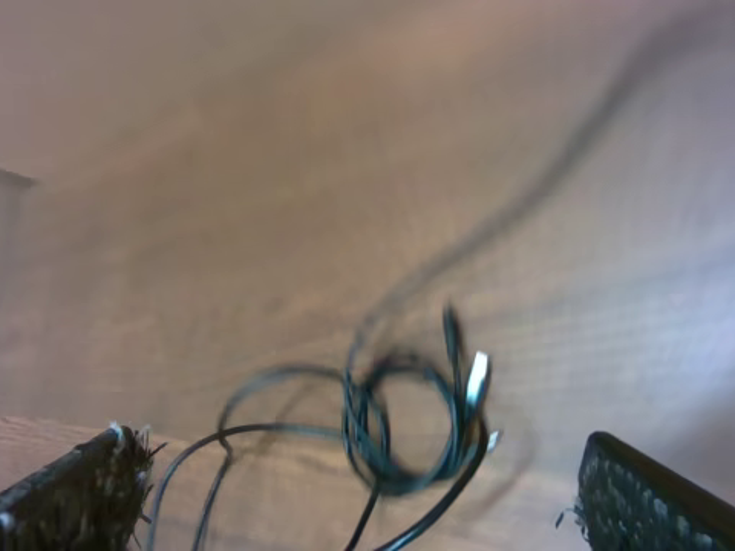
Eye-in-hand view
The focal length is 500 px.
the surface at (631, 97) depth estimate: 298 mm
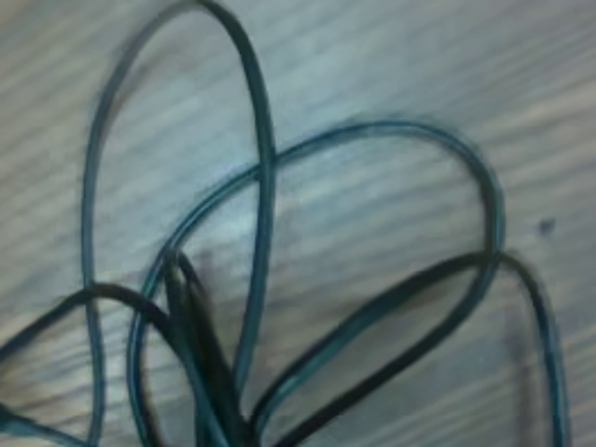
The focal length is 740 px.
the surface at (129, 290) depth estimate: 269 mm
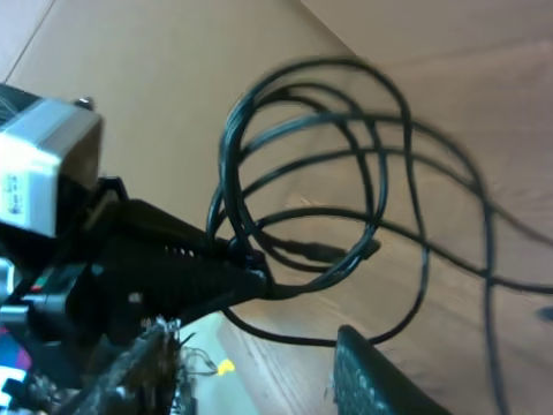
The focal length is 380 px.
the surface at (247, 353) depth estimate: 851 mm
